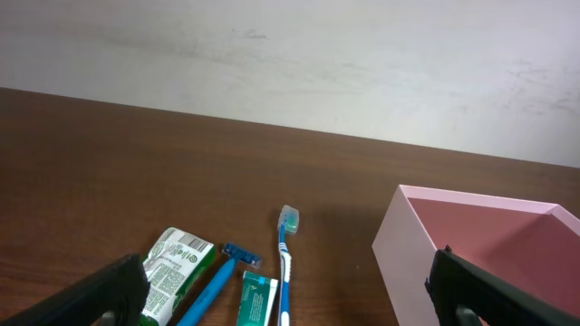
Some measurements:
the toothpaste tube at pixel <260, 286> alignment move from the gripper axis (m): left by 0.028 and down by 0.150
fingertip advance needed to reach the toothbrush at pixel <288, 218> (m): 0.220
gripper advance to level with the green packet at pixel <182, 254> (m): 0.129
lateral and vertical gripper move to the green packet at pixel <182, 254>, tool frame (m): left by 0.096 and down by 0.116
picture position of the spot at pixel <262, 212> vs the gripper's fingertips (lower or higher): higher
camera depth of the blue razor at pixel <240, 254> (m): 0.299
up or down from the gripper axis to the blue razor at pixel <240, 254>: down
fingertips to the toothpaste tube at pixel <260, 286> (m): 0.195
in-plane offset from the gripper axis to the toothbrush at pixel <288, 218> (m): left by 0.003 and down by 0.144
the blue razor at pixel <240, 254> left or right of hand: left
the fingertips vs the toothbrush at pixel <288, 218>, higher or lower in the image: lower
